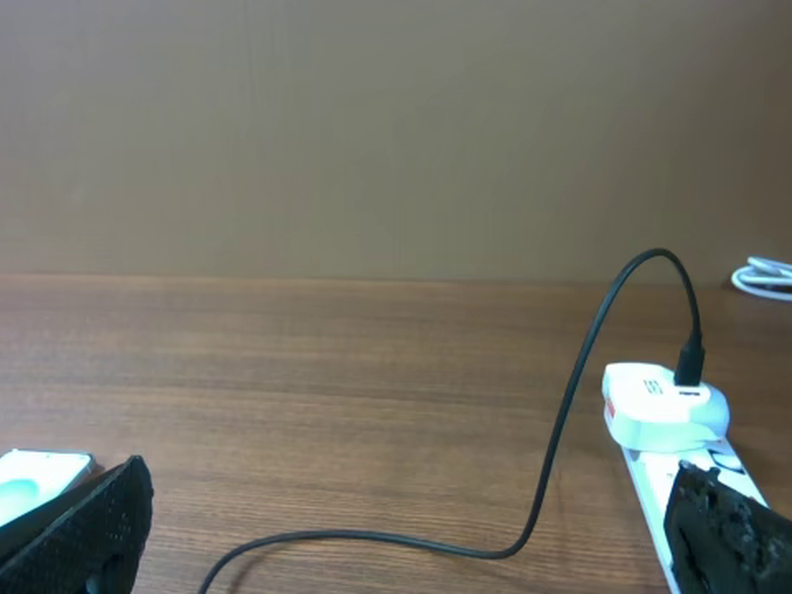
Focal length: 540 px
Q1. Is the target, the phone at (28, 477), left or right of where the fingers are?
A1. Left

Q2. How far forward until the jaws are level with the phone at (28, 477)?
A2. Approx. 0.191 metres

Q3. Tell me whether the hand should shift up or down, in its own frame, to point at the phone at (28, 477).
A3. Down

